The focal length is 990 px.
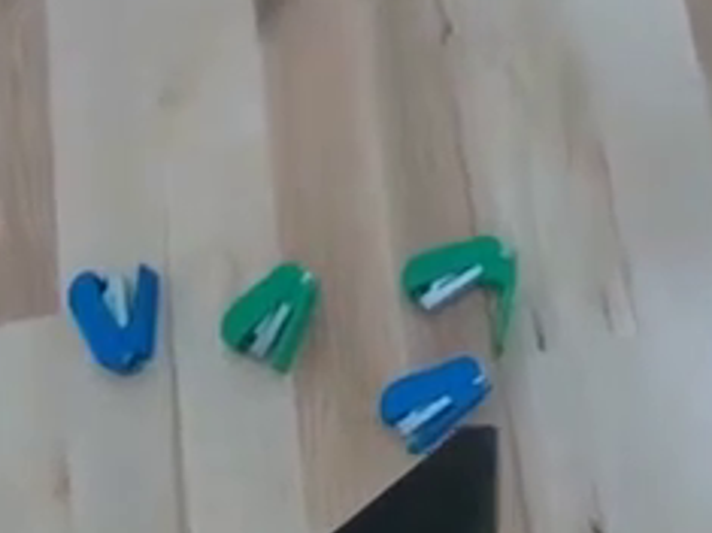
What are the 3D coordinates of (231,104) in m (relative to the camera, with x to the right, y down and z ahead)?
(-0.048, -0.065, 0.414)

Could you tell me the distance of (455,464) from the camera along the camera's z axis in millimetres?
93

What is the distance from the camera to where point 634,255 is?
361mm

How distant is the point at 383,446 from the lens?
362 millimetres

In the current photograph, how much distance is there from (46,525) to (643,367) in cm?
22.7

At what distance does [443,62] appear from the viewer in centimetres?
40.0

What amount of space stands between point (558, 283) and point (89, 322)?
17.4cm

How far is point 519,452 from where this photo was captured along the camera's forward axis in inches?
13.79

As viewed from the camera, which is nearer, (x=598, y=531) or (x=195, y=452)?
(x=598, y=531)

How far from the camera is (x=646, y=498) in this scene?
1.101 ft

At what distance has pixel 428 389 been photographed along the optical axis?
0.348 meters

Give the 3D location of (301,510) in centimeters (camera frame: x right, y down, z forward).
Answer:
(-1.8, 8.9, 36.2)

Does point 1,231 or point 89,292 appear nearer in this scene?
point 89,292

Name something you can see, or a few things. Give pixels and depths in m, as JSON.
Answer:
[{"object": "removers", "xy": [437, 395], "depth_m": 0.347}]

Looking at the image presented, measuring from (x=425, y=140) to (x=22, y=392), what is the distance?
18.1 centimetres

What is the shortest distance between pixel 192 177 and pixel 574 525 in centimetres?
20.2

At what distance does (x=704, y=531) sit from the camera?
328 millimetres

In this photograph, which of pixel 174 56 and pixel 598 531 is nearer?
pixel 598 531
